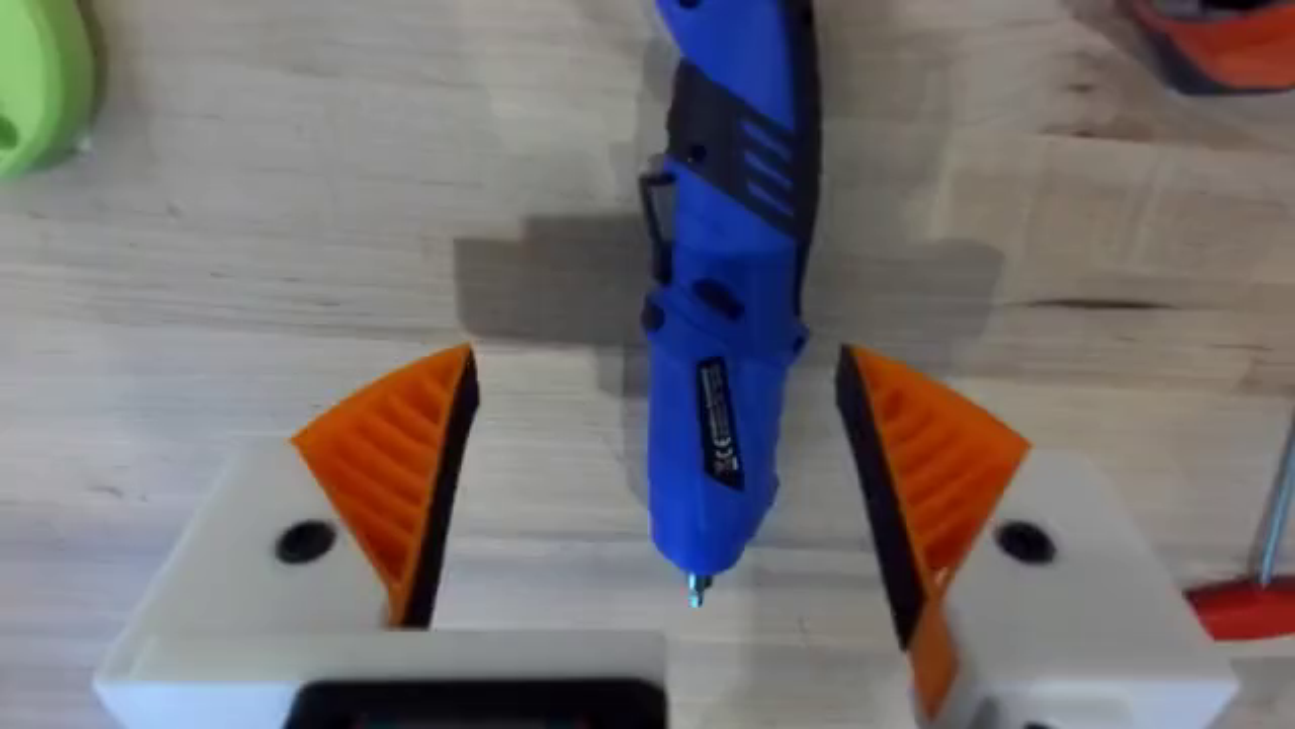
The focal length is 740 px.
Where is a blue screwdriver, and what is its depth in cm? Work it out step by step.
Pixel: (731, 193)
Endpoints: (646, 303), (800, 303)
Span in the image = 800 - 646 = 154 px
Real span ≈ 4.8 cm
Distance from the camera = focal length × real span / span in the image = 740 × 4.8 / 154 = 23.1 cm
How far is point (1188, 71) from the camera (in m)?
0.229
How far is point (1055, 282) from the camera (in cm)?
26.7
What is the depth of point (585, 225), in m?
0.253
